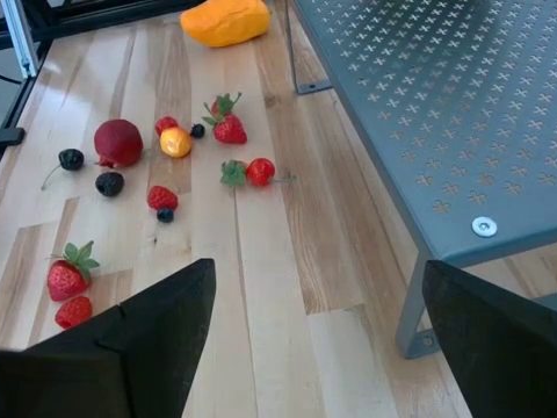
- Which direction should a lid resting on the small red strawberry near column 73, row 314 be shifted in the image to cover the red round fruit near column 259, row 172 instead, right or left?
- Right
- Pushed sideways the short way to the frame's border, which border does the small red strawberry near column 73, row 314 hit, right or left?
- Left
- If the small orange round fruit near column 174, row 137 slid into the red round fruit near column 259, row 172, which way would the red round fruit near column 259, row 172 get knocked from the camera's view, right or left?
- Right
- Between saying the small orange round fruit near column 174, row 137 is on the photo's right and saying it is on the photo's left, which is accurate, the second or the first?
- The second
